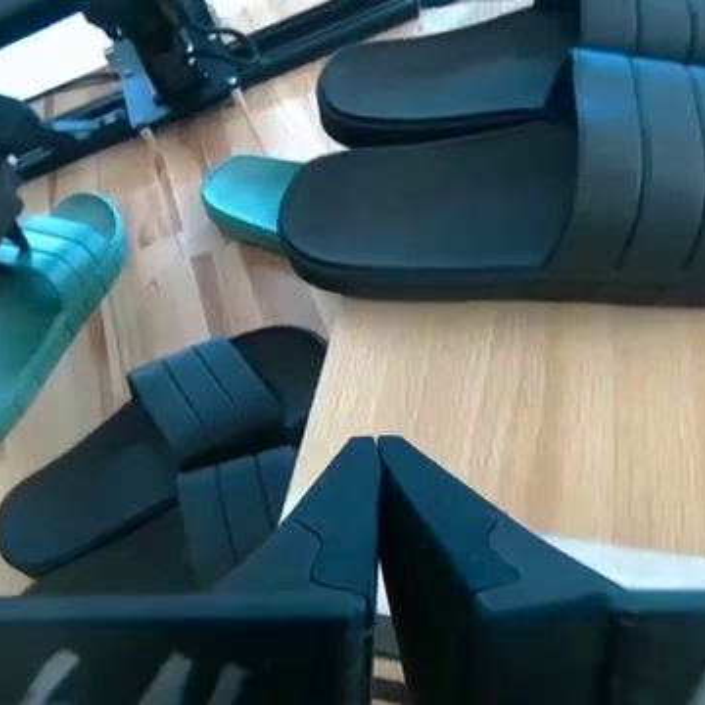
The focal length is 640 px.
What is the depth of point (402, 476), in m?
0.09
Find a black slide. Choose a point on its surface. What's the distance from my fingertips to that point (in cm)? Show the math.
Where the fingertips would meet: pixel (384, 464), depth ≈ 10.9 cm
Black slide: pixel (682, 194), depth ≈ 22.4 cm
Ahead = object depth - fingertip depth = 22.4 - 10.9 = 11.5 cm
Right of the fingertips ≈ 11.7 cm
Down from the fingertips ≈ -7.6 cm
Distance = sqrt(ahead^2 + right^2 + down^2) = sqrt(11.5^2 + 11.7^2 + (-7.6)^2) = 18.1 cm
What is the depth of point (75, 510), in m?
0.41
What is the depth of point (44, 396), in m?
0.52
